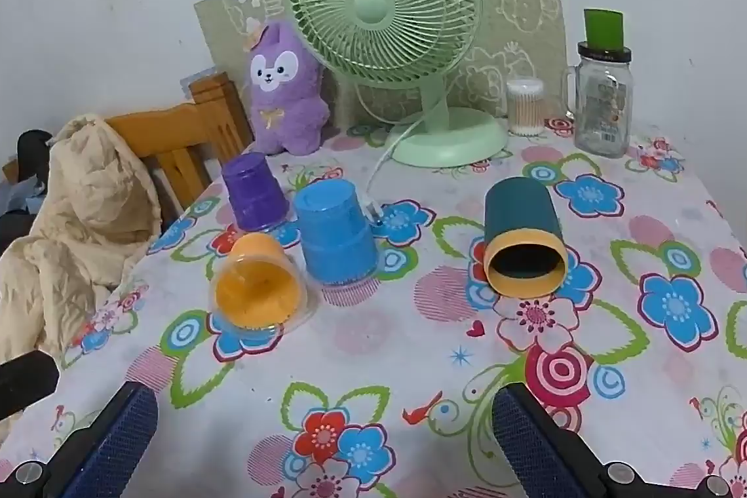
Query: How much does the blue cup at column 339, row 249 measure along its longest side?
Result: Roughly 9.2cm.
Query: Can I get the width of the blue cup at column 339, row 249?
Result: Roughly 5.9cm.
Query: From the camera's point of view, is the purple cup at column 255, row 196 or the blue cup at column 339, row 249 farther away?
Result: The purple cup.
